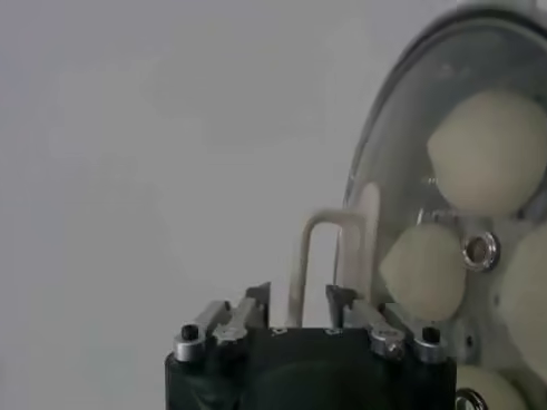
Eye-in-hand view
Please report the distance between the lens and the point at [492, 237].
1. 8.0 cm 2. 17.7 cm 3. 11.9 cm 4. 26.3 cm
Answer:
4
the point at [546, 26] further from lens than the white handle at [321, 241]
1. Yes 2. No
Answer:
2
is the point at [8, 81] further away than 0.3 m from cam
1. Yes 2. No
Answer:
1
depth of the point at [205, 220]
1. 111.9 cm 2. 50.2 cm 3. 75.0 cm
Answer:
2
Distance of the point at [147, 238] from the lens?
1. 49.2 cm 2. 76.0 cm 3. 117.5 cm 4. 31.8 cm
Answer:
1
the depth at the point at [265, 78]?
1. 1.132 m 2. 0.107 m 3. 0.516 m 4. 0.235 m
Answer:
3
